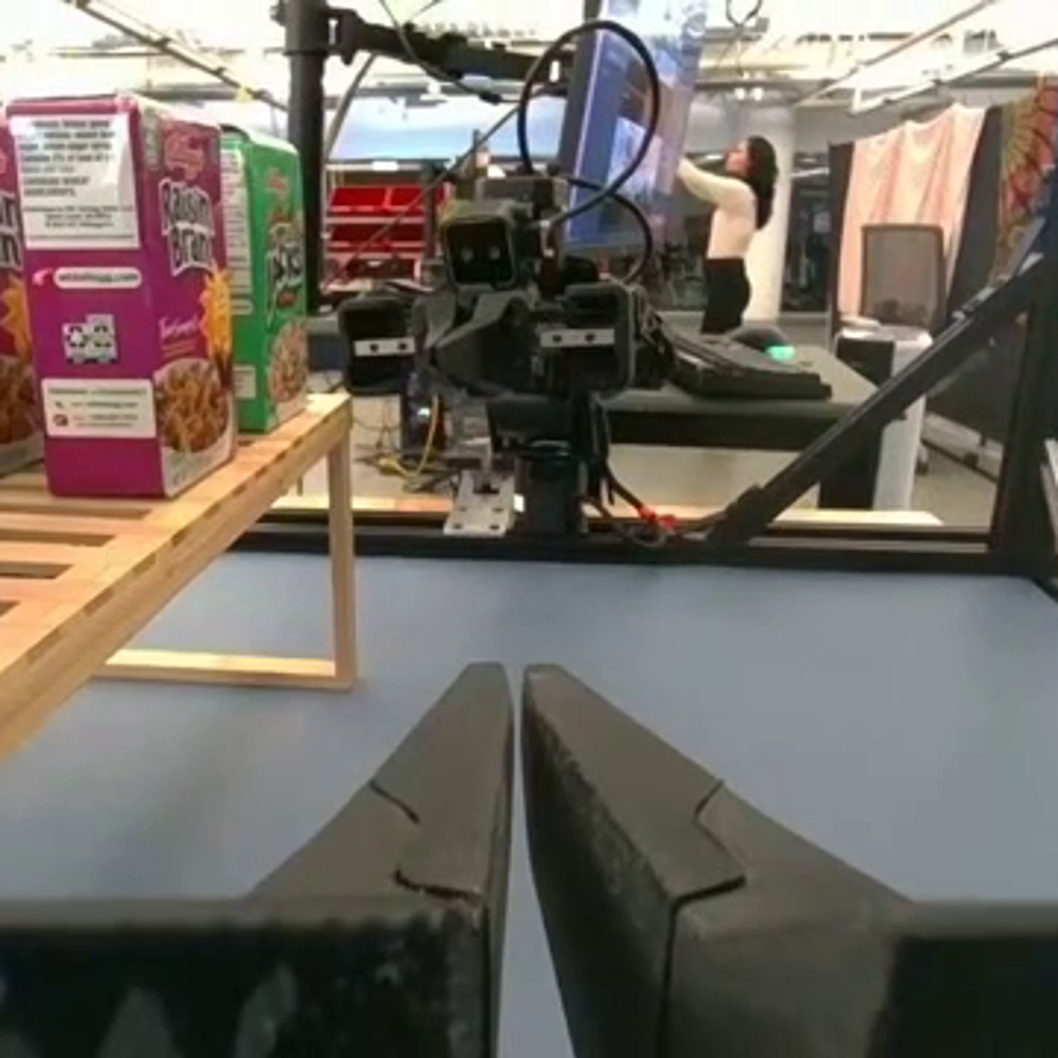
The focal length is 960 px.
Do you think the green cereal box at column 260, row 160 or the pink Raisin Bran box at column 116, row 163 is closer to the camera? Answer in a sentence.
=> The nearer one is the pink Raisin Bran box.
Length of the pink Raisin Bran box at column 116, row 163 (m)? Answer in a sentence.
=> I'd guess 0.117 metres.
